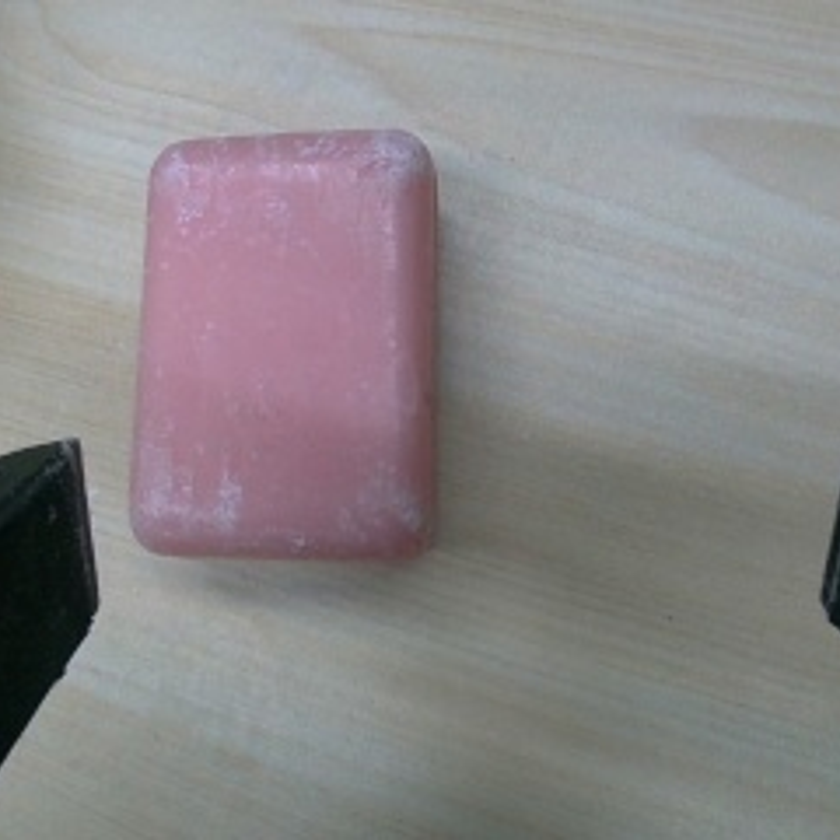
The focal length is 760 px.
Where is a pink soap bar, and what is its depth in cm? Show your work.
Pixel: (285, 341)
Edges: (283, 134), (283, 558)
Span in pixels = 558 − 134 = 424 px
True span ≈ 7.5 cm
Depth = focal length × true span / span in pixels = 760 × 7.5 / 424 = 13.4 cm
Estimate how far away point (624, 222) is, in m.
0.154
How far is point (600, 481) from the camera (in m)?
0.148
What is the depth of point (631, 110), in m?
0.156
